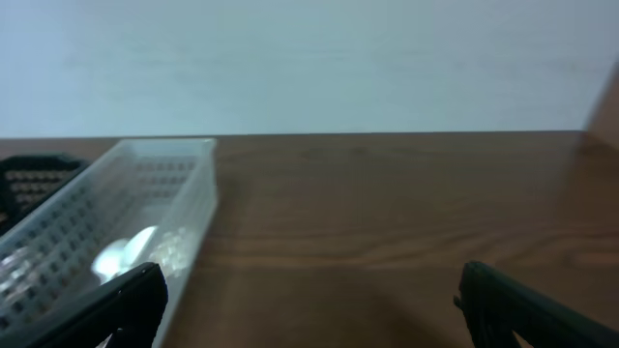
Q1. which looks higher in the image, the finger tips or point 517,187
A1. point 517,187

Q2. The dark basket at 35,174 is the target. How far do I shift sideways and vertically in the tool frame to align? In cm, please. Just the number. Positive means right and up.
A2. [-31.7, -8.1]

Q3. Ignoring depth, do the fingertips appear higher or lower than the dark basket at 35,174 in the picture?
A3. lower

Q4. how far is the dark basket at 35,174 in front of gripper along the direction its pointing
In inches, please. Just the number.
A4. 10.0

